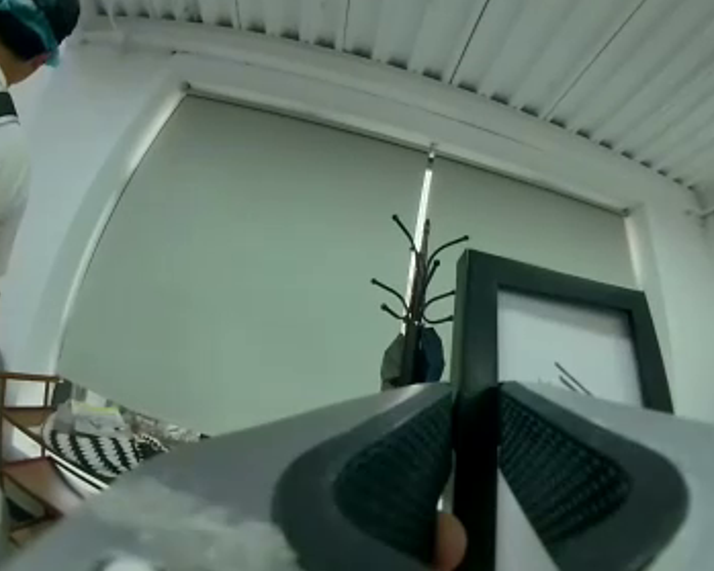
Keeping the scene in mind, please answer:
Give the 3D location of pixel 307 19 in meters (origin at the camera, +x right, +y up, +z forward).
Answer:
(-0.416, 1.550, 1.521)

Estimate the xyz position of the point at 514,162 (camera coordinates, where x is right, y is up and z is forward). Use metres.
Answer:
(1.029, 0.822, 1.773)

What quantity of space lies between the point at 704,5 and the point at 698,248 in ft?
6.783

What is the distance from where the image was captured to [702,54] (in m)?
0.685

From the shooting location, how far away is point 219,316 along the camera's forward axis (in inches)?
61.10

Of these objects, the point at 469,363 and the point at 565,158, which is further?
the point at 565,158

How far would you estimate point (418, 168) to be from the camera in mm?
1835

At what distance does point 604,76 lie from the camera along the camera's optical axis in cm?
116.4

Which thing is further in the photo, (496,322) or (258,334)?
(258,334)

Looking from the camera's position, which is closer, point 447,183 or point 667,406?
point 667,406

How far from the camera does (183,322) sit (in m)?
1.536

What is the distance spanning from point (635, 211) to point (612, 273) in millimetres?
660

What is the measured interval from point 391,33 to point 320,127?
2.412ft

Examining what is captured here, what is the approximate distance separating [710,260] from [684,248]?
0.451 meters

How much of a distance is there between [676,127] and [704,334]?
1.636 metres

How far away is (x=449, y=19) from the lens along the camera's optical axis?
1254mm

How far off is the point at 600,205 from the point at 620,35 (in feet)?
4.406

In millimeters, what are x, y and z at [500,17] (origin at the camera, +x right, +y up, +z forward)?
(657, 1417, 1127)

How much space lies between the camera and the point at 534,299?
0.121 meters

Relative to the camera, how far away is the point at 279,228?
1683mm

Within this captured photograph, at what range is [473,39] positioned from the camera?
1.318 m
